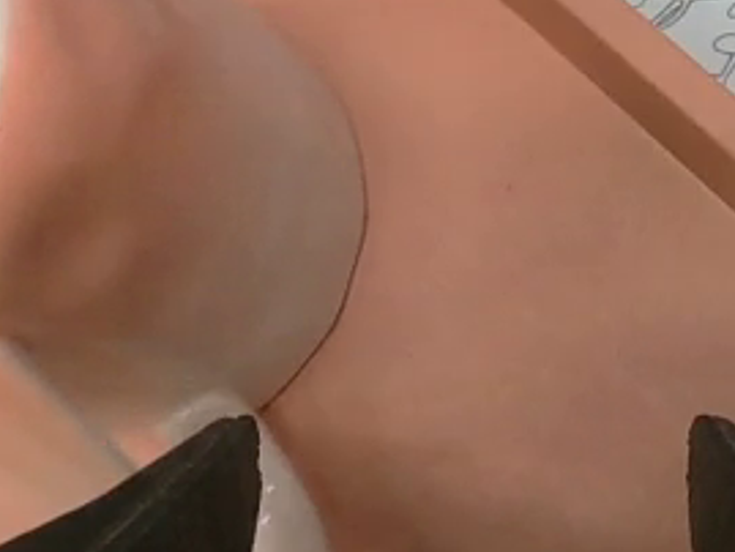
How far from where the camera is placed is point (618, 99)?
7.43 inches

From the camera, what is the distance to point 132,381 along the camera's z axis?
6.48 inches

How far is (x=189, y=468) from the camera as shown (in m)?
0.12

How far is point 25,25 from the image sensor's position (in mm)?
127

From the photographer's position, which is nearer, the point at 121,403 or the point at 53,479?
the point at 53,479

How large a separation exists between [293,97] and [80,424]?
2.74 inches

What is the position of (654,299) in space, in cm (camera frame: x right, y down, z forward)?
(5.0, 0.4, 18.4)

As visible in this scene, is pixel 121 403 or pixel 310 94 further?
pixel 310 94

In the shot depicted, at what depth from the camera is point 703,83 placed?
0.17m

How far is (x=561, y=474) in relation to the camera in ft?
0.61

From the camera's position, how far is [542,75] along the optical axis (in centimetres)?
19.8

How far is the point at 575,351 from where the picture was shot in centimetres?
18.7

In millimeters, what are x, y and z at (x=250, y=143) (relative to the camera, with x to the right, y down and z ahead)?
(-17, -20, 163)

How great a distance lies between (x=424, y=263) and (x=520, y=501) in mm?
47

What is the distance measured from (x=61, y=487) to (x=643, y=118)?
112 mm

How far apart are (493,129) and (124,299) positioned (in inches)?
3.23

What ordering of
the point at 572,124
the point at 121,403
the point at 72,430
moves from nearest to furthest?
the point at 72,430 < the point at 121,403 < the point at 572,124

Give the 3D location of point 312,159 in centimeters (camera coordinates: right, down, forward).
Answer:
(-0.9, -2.0, 18.5)

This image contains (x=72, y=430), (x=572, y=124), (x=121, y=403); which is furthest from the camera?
(x=572, y=124)

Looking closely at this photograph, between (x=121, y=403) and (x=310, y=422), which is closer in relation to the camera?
(x=121, y=403)

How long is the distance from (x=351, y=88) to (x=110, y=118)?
86mm

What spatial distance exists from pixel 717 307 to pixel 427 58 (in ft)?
0.24

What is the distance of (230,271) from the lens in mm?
166
